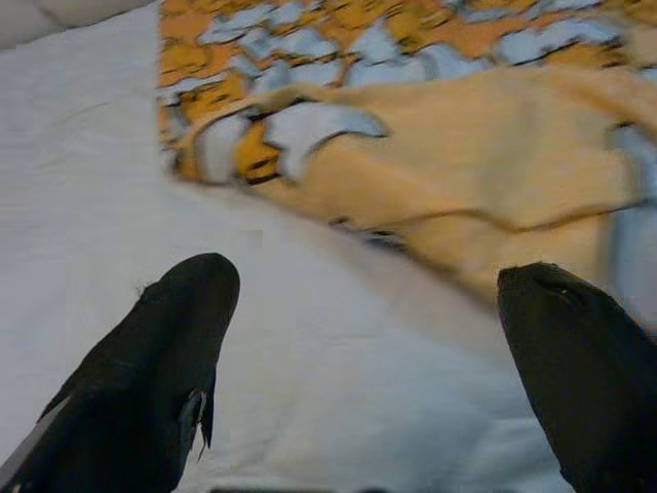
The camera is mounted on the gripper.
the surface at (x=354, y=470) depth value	27.0 cm.
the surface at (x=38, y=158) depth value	57.1 cm.
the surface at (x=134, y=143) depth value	54.1 cm.
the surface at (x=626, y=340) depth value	6.7 cm.
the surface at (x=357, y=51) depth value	57.5 cm.
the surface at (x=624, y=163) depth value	28.5 cm.
